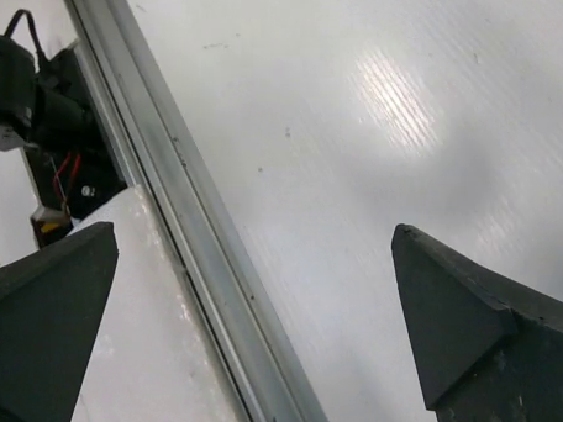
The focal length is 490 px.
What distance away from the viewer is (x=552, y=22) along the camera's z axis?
34.4cm

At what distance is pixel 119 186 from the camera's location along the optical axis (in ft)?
1.560

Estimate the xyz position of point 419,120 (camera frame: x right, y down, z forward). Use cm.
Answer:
(10.7, -7.0, 37.3)

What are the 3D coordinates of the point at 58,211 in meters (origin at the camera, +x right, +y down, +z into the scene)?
(-0.238, 0.001, 0.512)

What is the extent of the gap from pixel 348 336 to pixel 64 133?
33.4 cm

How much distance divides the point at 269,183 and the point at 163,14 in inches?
9.15

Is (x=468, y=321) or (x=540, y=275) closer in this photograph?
(x=468, y=321)

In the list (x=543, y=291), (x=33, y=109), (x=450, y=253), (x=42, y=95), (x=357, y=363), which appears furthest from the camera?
(x=42, y=95)

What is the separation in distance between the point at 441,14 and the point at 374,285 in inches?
8.70

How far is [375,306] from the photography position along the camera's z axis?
0.367 meters

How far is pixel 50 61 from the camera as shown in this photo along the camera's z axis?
54.3 cm

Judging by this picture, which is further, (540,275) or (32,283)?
(540,275)

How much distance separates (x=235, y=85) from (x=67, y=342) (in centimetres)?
36.2

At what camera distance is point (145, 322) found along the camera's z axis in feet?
1.445

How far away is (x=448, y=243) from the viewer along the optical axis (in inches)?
13.90

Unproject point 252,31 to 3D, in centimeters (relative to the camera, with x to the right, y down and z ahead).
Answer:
(-2.8, -17.0, 44.8)

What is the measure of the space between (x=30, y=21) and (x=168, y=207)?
308 mm

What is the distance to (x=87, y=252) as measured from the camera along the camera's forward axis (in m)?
0.127

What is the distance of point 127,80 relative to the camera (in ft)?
1.665

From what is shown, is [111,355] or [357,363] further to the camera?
[111,355]

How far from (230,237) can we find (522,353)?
14.26 inches

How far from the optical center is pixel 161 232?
451 mm

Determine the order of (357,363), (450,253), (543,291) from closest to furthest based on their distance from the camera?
(450,253)
(543,291)
(357,363)
